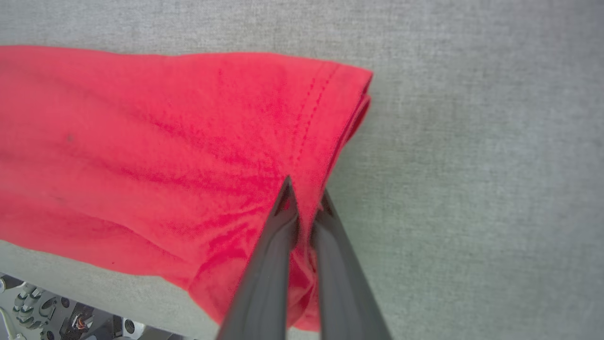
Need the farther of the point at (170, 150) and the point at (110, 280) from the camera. point at (110, 280)
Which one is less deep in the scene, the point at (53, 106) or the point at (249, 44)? point at (249, 44)
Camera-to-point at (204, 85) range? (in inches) 4.6
